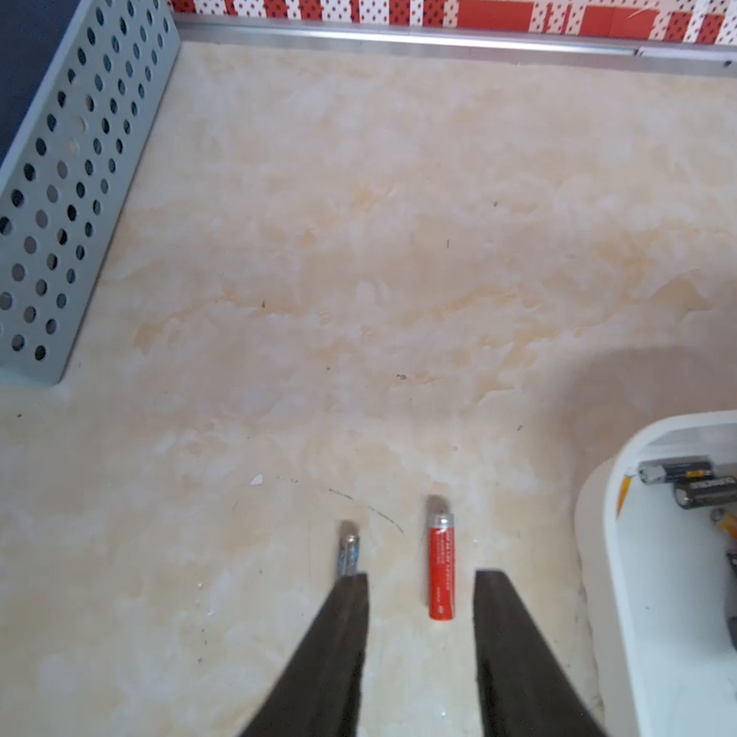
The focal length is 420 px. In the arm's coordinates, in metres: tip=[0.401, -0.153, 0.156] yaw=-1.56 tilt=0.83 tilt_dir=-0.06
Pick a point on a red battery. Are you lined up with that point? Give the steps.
Red battery: pixel (441, 567)
Where the gripper would land, going straight down: (395, 553)
Gap right in the image: about 0.024 m
Gap up in the image: about -0.006 m
Image right, in the arm's axes = (cos(yaw), sin(yaw)) = (cos(-1.56), sin(-1.56)) = (0.011, -1.000)
Image up, in the arm's axes = (-sin(yaw), cos(yaw)) = (1.000, 0.011)
Move = gap right * image right + gap up * image up = 0.024 * (0.011, -1.000) + (-0.006) * (1.000, 0.011) = (-0.006, -0.024) m
Target = tip + move = (0.401, -0.153) + (-0.006, -0.024) = (0.395, -0.177) m
Length of the move = sqrt((-0.006)^2 + (-0.024)^2) = 0.025 m
Lined up (within 0.02 m)? 0.025 >= 0.02, so no
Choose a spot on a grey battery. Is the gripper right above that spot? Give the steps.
Grey battery: pixel (347, 556)
Where the gripper would land, going straight down: (395, 553)
Gap right in the image: about -0.025 m
Gap up in the image: about -0.002 m
Image right, in the arm's axes = (cos(yaw), sin(yaw)) = (cos(-1.56), sin(-1.56)) = (0.011, -1.000)
Image up, in the arm's axes = (-sin(yaw), cos(yaw)) = (1.000, 0.011)
Move = gap right * image right + gap up * image up = -0.025 * (0.011, -1.000) + (-0.002) * (1.000, 0.011) = (-0.002, 0.025) m
Target = tip + move = (0.401, -0.153) + (-0.002, 0.025) = (0.399, -0.128) m
Length of the move = sqrt((-0.002)^2 + 0.025^2) = 0.025 m
Lined up (within 0.02 m)? 0.025 >= 0.02, so no
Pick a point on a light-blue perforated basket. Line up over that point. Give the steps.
Light-blue perforated basket: pixel (49, 197)
Where the gripper would land, going straight down: (395, 553)
Gap right in the image: about -0.187 m
Gap up in the image: about 0.165 m
Image right, in the arm's axes = (cos(yaw), sin(yaw)) = (cos(-1.56), sin(-1.56)) = (0.011, -1.000)
Image up, in the arm's axes = (-sin(yaw), cos(yaw)) = (1.000, 0.011)
Move = gap right * image right + gap up * image up = -0.187 * (0.011, -1.000) + 0.165 * (1.000, 0.011) = (0.163, 0.189) m
Target = tip + move = (0.401, -0.153) + (0.163, 0.189) = (0.564, 0.036) m
Length of the move = sqrt(0.163^2 + 0.189^2) = 0.250 m
Lined up already (within 0.02 m)? 0.250 >= 0.02, so no
